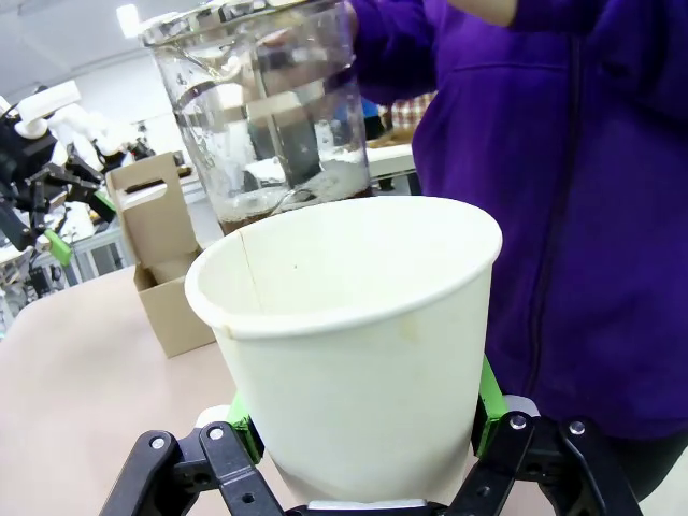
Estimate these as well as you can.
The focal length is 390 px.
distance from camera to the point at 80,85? 448 cm.
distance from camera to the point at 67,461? 27 cm.
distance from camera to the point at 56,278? 193 cm.
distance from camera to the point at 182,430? 31 cm.
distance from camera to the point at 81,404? 35 cm.
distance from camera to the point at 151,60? 488 cm.
